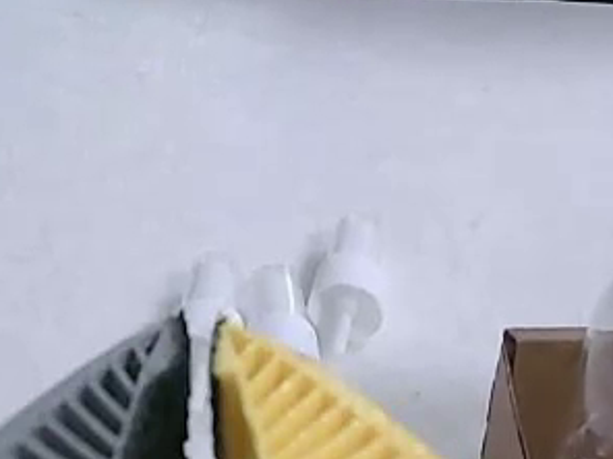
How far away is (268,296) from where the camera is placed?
0.301 meters

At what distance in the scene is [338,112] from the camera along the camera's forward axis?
415mm

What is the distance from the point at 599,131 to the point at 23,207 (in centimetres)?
23.8

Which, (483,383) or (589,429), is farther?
(483,383)

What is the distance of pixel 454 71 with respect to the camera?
17.08 inches

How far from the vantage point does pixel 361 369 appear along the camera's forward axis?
30.5 centimetres

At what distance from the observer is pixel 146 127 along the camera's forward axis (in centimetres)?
40.5

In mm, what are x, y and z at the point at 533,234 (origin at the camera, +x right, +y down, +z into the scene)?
(84, 2, 352)

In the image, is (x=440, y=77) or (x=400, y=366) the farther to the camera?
(x=440, y=77)

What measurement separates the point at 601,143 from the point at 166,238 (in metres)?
0.183

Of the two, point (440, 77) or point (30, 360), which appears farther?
point (440, 77)

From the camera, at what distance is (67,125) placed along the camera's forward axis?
40.5 cm

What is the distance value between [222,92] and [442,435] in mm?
201

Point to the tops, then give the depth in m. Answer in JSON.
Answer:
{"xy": [280, 296], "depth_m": 0.300}

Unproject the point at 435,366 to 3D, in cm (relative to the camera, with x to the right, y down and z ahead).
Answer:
(4.1, 4.3, 30.3)

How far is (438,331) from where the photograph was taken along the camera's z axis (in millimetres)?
315

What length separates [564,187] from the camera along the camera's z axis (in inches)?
14.61
